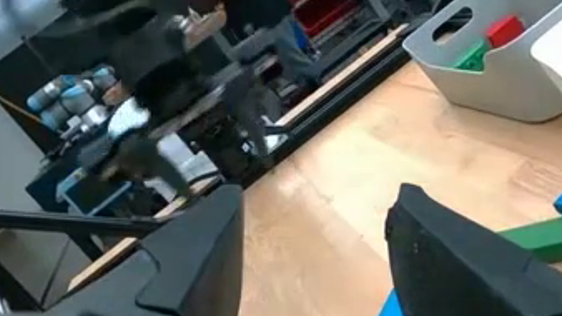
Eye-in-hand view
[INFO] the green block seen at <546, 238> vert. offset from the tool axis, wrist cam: Down by 13 cm
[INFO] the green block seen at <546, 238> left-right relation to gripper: Right
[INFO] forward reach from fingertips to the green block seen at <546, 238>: 19 cm
